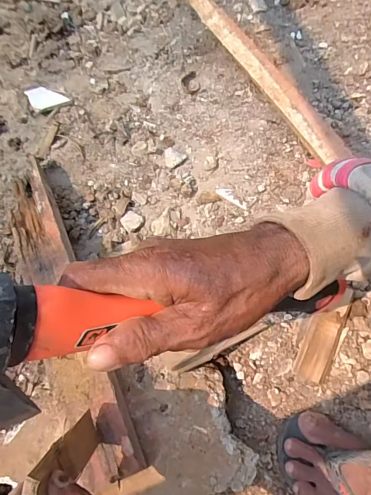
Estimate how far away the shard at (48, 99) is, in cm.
69.2
